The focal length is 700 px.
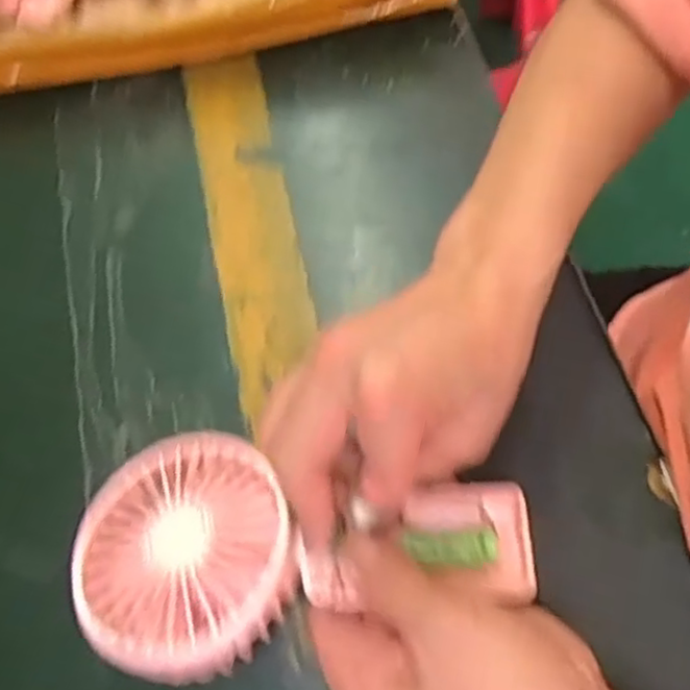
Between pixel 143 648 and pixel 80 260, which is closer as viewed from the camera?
pixel 143 648

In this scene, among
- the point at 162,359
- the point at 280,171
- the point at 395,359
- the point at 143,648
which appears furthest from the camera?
the point at 280,171

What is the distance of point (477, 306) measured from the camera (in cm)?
27.2

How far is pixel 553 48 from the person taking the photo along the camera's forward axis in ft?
0.991

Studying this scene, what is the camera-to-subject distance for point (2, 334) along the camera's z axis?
0.452 m

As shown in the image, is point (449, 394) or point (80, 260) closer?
point (449, 394)

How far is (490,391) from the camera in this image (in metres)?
0.266

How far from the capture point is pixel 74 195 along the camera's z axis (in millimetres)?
444

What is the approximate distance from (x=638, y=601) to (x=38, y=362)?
1.172 ft

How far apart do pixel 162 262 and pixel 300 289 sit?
9.2 cm

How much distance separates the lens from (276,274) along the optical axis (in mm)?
414

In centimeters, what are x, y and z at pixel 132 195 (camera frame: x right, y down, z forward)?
(-13.3, -9.8, 45.7)

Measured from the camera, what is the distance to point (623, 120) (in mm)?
297

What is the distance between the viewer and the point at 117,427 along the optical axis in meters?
0.383

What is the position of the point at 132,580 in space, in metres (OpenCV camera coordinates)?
(-0.082, 0.090, 0.299)

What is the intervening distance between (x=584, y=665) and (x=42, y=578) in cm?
25.5

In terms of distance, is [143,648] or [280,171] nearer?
[143,648]

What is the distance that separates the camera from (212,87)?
47.4 cm

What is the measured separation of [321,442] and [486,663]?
0.308 feet

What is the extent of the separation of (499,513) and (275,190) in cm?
23.9

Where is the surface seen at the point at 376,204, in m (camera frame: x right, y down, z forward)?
(0.020, -0.087, 0.421)

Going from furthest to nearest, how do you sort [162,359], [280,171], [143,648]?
[280,171], [162,359], [143,648]

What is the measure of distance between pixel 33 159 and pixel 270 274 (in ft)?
0.679
